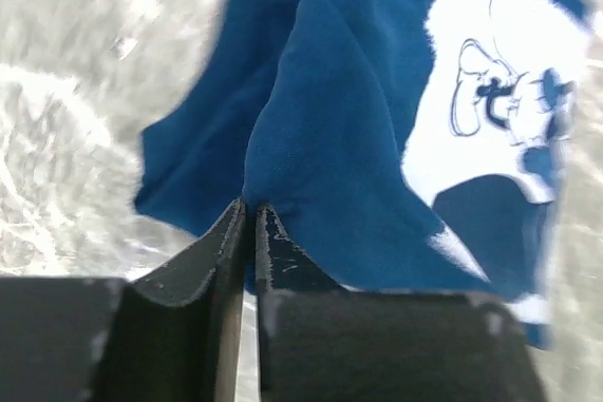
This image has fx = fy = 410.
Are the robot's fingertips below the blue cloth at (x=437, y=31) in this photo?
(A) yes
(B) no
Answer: (A)
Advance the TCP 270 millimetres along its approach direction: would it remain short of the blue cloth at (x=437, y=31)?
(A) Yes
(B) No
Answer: (B)
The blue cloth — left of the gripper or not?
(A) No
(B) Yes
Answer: (A)
